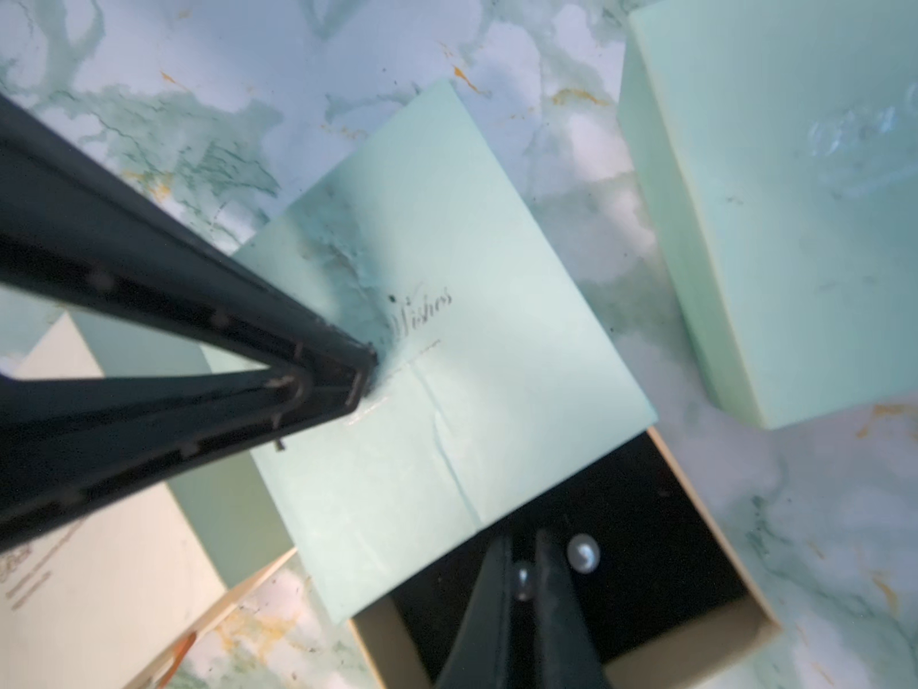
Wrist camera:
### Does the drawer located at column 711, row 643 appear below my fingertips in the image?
Yes.

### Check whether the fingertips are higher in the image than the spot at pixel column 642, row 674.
Yes.

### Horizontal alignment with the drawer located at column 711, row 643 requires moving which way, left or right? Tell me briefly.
The answer is right.

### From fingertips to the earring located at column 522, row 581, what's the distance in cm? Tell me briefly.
1.7 centimeters, roughly.

